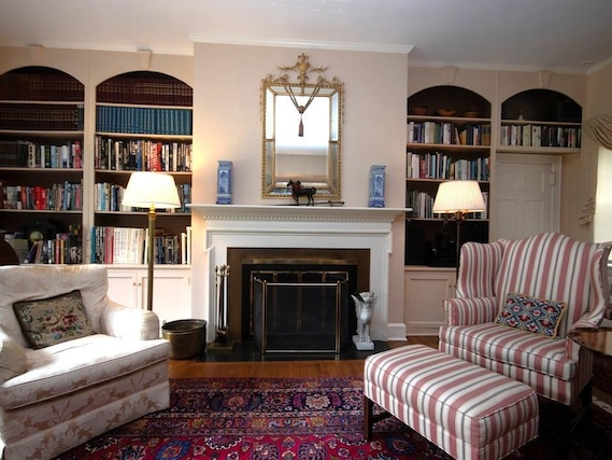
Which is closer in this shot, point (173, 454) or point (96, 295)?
point (173, 454)

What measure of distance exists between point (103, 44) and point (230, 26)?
133 cm

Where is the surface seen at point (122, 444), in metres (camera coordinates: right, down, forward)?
(-0.90, 1.05, 1.65)

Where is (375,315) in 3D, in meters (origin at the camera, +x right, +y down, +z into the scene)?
(0.64, 0.78, 3.08)

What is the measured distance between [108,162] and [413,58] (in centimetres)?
317

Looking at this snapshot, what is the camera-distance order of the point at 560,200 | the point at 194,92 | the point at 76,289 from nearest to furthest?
the point at 76,289, the point at 194,92, the point at 560,200

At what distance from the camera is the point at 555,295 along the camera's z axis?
2.13 meters

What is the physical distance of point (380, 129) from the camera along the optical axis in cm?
311

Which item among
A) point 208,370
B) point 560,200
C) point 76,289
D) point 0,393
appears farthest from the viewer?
point 560,200

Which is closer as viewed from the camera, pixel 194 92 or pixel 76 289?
pixel 76 289

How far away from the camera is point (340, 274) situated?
2.87m

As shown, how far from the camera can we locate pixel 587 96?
3.53 m

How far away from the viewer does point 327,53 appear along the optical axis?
3.07 meters

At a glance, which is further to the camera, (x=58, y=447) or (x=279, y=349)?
(x=279, y=349)

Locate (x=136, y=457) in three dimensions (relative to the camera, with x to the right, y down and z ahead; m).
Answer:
(-0.79, 1.05, 1.56)

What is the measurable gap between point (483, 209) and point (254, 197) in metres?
1.91

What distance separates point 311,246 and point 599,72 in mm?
3440

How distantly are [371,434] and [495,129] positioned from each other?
3159 millimetres

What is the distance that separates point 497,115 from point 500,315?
223 cm

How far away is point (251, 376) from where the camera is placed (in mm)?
2402

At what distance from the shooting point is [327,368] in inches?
100

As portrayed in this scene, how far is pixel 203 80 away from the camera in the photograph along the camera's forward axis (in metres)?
3.00

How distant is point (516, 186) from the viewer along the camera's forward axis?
371cm
